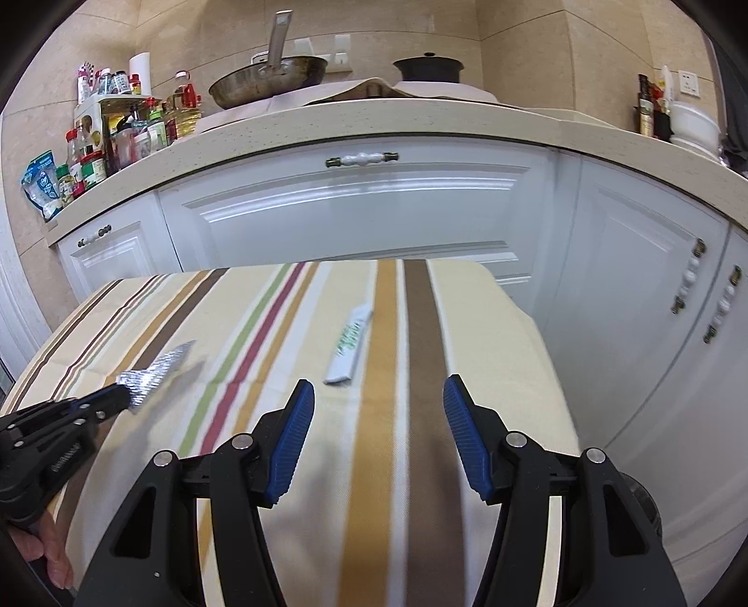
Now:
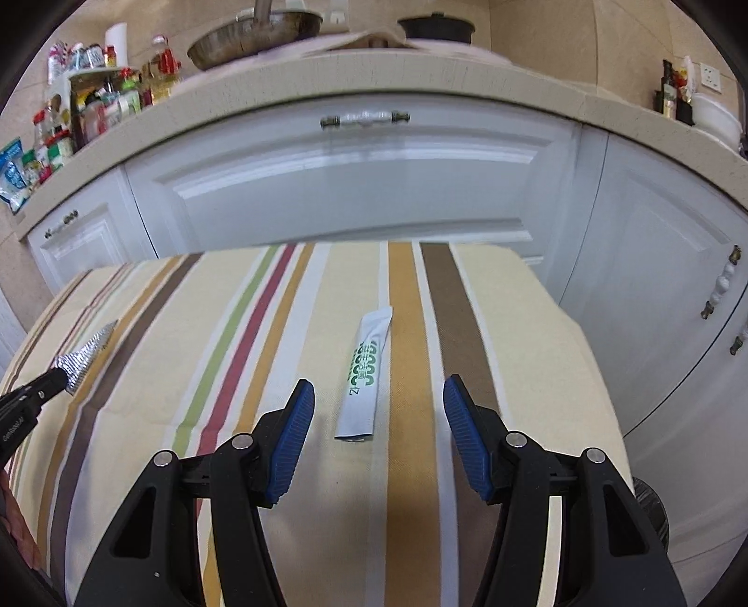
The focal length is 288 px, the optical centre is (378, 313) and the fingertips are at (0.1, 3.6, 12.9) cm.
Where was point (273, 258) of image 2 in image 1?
[285, 274]
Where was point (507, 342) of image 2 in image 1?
[469, 346]
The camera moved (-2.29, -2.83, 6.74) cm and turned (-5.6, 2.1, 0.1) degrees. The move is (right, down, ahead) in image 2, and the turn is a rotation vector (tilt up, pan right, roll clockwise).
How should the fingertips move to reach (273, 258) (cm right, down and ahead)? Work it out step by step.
Same point in image 1: (285, 274)
Lens distortion: too large to triangulate
Depth ≈ 27.9 cm
Right of the camera ≈ -10.8 cm
Down from the camera ≈ -5.7 cm
From the fingertips = (right, down, depth) − fingertips = (-10.8, -5.7, 27.9) − (0.1, 3.6, 12.9) = (-10.9, -9.3, 15.0) cm
If I closed now, would that point be between the fingertips? no
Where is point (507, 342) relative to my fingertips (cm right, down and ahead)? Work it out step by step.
Same point in image 1: (469, 346)
Lens distortion: too large to triangulate
Depth ≈ 18.3 cm
Right of the camera ≈ 8.9 cm
Down from the camera ≈ 2.0 cm
From the fingertips = (right, down, depth) − fingertips = (8.9, 2.0, 18.3) − (0.1, 3.6, 12.9) = (8.8, -1.6, 5.4) cm
If I closed now, would that point be between the fingertips? no
